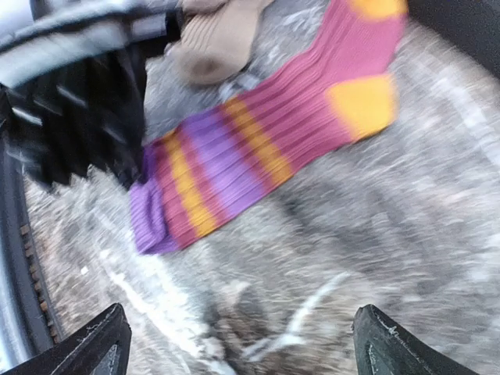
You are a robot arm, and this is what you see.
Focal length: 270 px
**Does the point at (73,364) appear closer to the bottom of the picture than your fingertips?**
Yes.

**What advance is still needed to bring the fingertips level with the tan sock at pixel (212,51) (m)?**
0.175 m.

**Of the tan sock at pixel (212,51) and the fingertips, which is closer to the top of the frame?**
The tan sock at pixel (212,51).

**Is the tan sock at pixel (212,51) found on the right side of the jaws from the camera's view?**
No.

